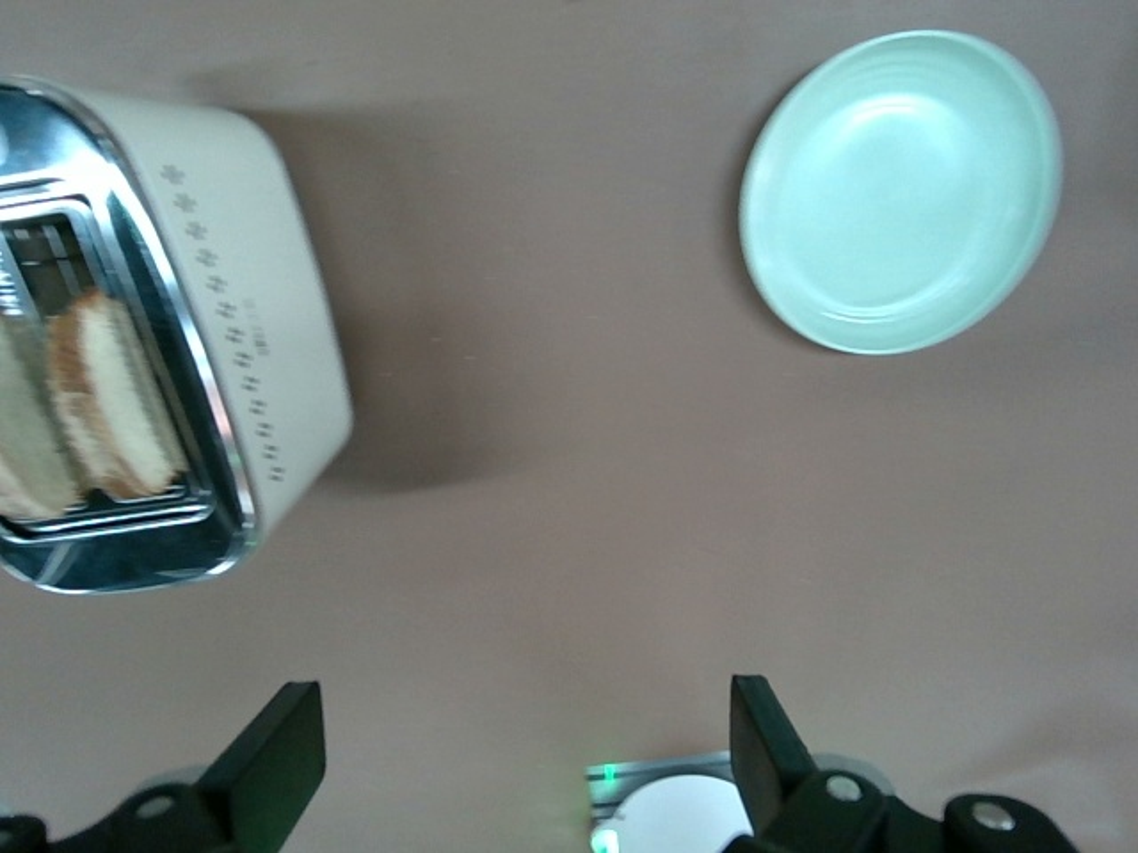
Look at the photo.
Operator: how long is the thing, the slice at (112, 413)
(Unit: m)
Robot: 0.092
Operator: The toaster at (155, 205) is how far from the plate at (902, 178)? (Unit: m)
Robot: 0.436
